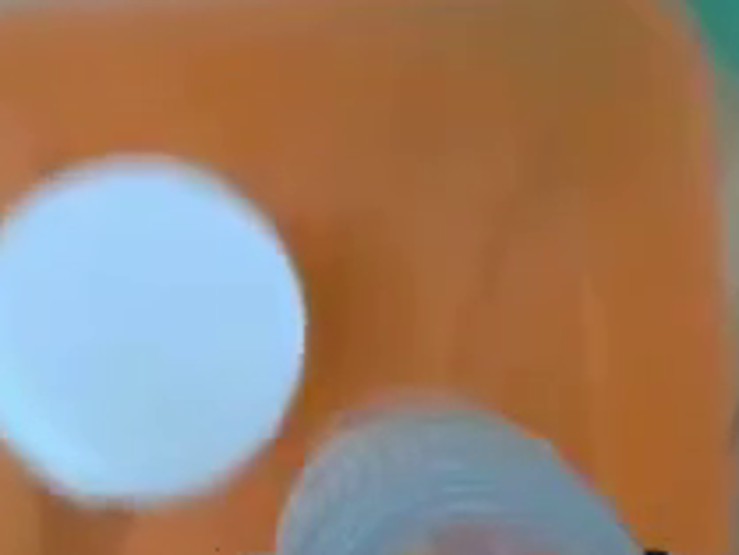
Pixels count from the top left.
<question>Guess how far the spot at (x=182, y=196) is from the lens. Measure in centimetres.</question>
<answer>15.4 centimetres</answer>
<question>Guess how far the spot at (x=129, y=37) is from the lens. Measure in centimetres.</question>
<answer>22.7 centimetres</answer>
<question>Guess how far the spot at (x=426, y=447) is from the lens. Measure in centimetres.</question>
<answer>9.6 centimetres</answer>
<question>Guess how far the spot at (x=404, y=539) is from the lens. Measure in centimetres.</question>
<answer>8.9 centimetres</answer>
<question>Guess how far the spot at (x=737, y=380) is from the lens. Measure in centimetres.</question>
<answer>21.7 centimetres</answer>
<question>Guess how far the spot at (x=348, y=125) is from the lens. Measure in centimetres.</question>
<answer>22.3 centimetres</answer>
